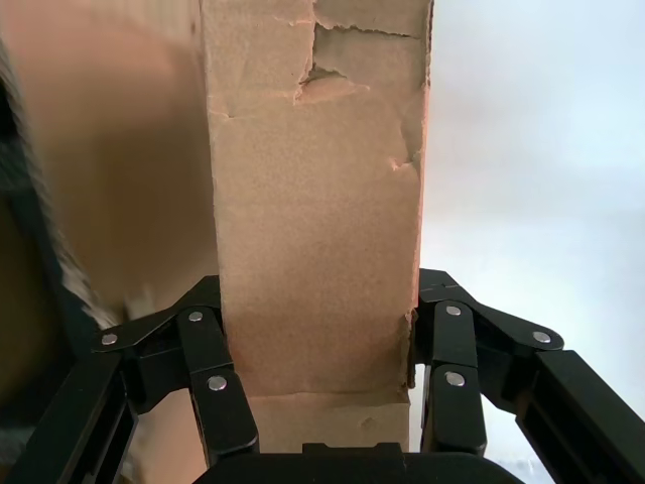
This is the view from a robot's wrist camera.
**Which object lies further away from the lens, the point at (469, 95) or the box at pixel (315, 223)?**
point at (469, 95)

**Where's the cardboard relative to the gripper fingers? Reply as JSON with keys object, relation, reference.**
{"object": "brown cardboard", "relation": "between", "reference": "black gripper fingers"}

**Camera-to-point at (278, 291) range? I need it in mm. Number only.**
123

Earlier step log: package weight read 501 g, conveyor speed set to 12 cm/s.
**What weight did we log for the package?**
501 g

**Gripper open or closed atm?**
It's open, with the fingers spread to either side of the cardboard.

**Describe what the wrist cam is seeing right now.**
A worn piece of brown cardboard with torn, peeling patches near the top runs down the middle of the view. Black jointed gripper fingers with silver screws come in from both sides at the bottom. The right side is a bright, pale surface, and the left is blurry brown with a dark area at the edge.

